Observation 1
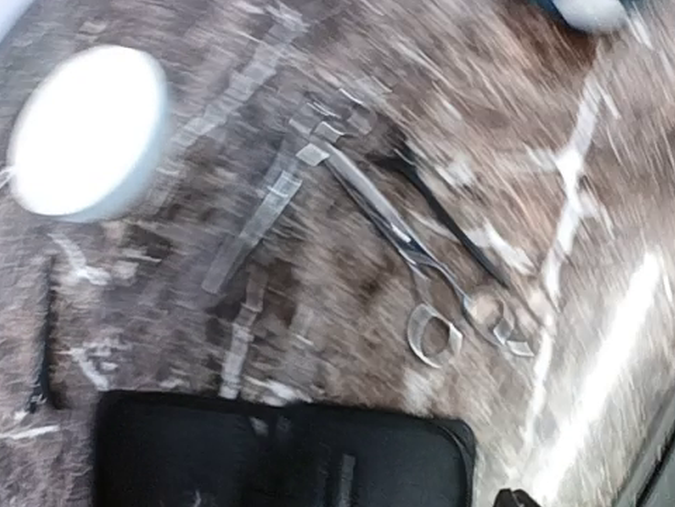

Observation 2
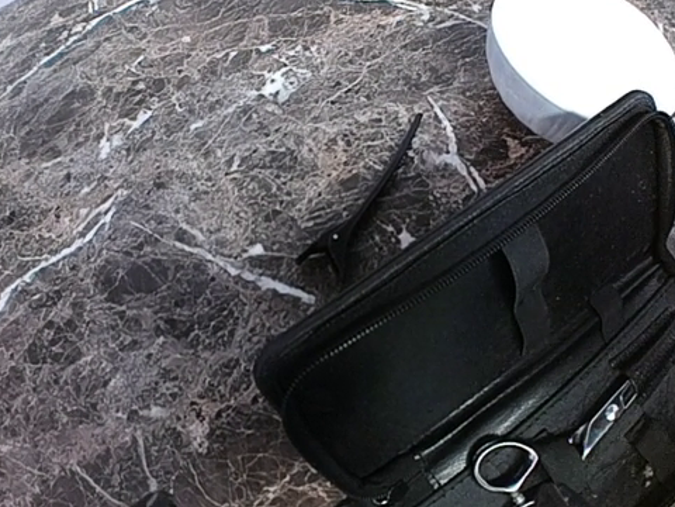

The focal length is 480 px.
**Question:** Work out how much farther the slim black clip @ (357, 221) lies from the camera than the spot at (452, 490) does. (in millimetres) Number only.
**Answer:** 57

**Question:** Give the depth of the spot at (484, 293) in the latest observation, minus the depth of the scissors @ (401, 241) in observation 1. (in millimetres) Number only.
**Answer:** -97

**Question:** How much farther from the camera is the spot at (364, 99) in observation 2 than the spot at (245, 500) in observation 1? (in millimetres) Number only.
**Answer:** 46

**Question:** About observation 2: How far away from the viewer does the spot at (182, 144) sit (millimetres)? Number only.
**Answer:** 279

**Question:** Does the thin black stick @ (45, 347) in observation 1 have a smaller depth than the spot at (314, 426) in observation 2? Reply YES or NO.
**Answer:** NO

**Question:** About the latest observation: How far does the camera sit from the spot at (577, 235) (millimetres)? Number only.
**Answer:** 189

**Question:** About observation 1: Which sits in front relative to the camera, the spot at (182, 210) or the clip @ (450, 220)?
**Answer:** clip @ (450, 220)

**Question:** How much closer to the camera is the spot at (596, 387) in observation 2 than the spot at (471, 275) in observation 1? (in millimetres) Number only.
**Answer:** 47

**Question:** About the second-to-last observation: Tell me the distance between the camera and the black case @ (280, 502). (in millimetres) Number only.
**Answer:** 238

